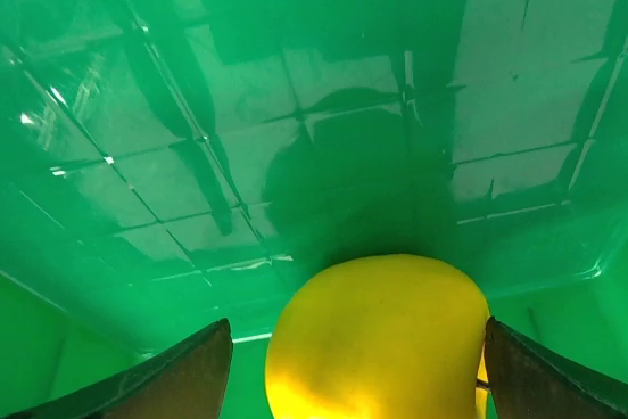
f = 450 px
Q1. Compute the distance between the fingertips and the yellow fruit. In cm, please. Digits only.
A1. 2.3

